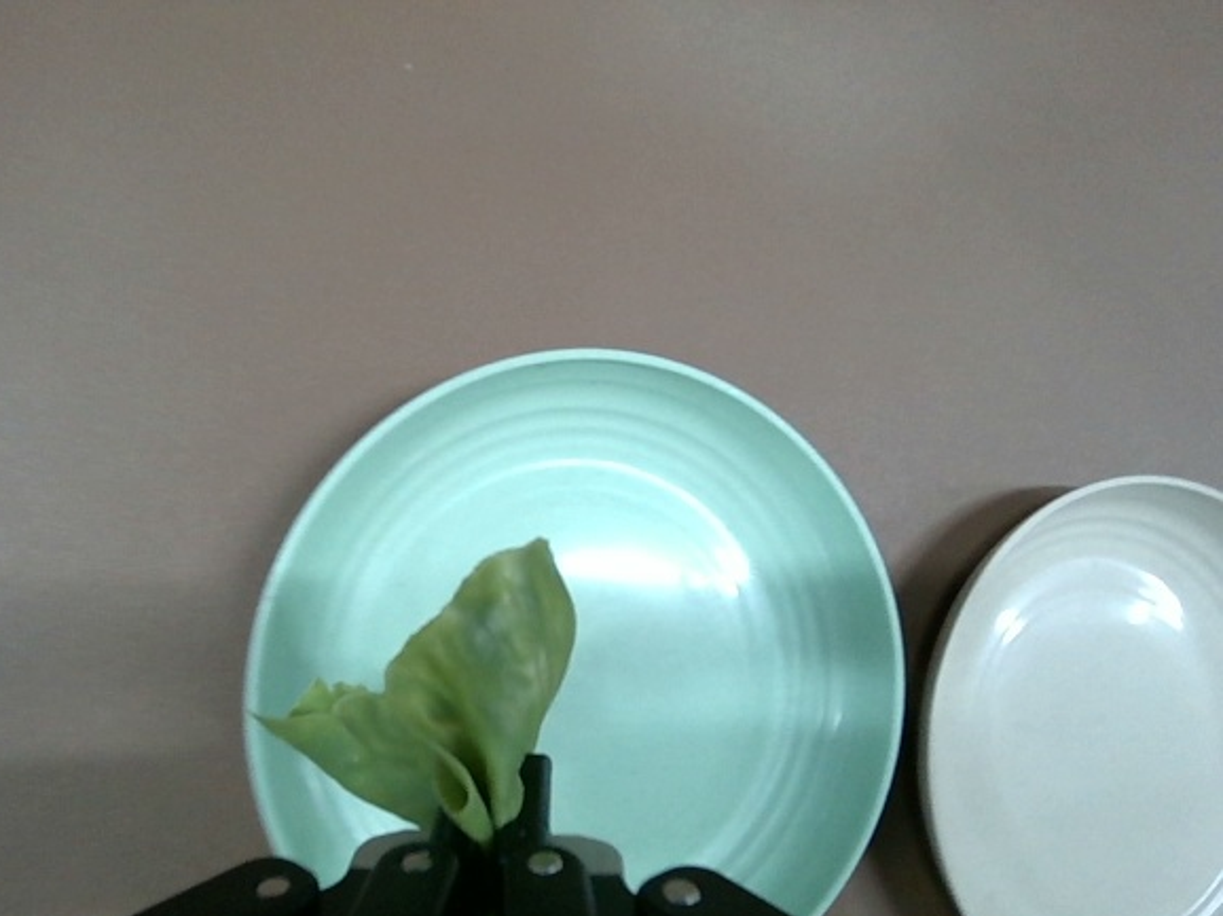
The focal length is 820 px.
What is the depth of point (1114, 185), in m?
0.333
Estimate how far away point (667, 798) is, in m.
0.255
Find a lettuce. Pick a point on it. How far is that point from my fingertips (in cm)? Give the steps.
Where the fingertips would meet: pixel (501, 827), depth ~ 16.4 cm
Lettuce: pixel (451, 709), depth ~ 14.4 cm
Forward = object depth - fingertip depth = 14.4 - 16.4 = -2.0 cm
Right of the fingertips ~ -0.7 cm
Down from the fingertips ~ -2.8 cm
Total distance = sqrt(forward**2 + right**2 + down**2) = sqrt((-2.0)**2 + (-0.7)**2 + (-2.8)**2) = 3.5 cm
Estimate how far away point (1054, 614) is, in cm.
30.4
